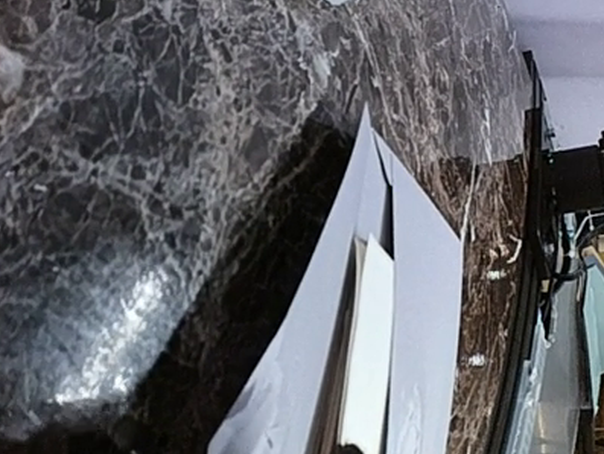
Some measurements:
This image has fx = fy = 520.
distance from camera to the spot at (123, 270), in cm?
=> Depth: 9.8 centimetres.
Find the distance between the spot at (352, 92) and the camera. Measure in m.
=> It's 0.184 metres away.
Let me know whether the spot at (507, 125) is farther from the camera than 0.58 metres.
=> no
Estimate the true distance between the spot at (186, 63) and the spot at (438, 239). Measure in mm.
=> Looks like 153 millimetres.
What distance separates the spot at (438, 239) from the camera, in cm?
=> 23.3 centimetres from the camera.
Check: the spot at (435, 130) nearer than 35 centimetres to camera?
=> yes
